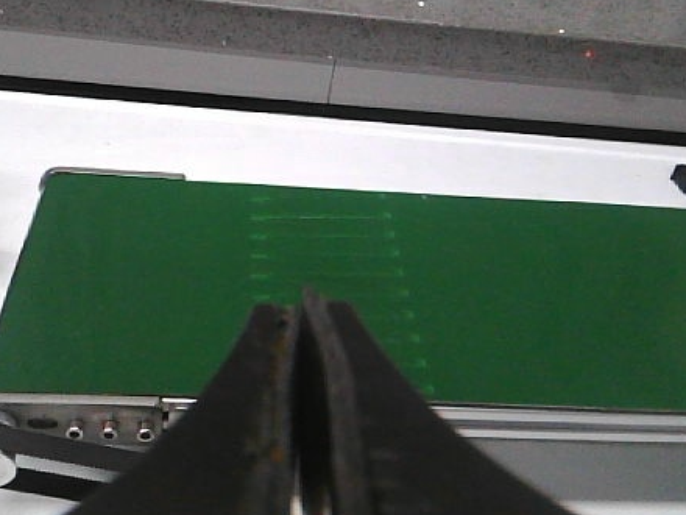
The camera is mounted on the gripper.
The point at (678,400) and the point at (437,8): how much farther off is the second one? Use a full sentence.
=> With the point at (678,400) set to zero depth, the point at (437,8) sits at 22cm.
Report the depth value at the point at (337,231). Use a full sentence.
=> From the viewpoint of this photo, the point at (337,231) is 42cm away.
Estimate how far from the lens the point at (243,100) is. Use a full sentence.
=> The depth at the point at (243,100) is 62cm.
Give the depth of the point at (384,156) relative to the camera. Use a full sentence.
=> As far as I can tell, the point at (384,156) is 60cm from the camera.
In this picture, how far from the camera is the point at (593,180)? Use a full sentence.
=> The camera is separated from the point at (593,180) by 62cm.
